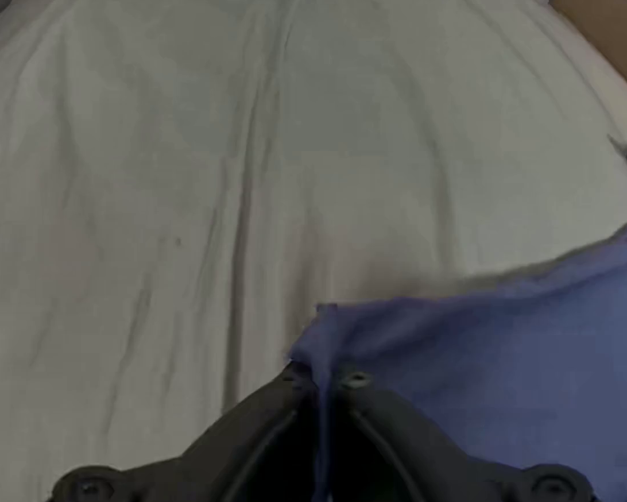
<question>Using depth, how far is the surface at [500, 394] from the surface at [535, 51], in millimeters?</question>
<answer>513</answer>
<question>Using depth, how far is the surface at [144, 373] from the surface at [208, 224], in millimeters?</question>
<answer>88</answer>
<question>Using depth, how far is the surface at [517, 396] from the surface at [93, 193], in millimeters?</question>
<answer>292</answer>
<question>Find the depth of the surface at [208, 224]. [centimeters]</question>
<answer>18.0</answer>
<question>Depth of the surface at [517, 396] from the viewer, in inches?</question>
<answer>6.3</answer>
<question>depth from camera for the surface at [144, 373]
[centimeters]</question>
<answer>14.1</answer>
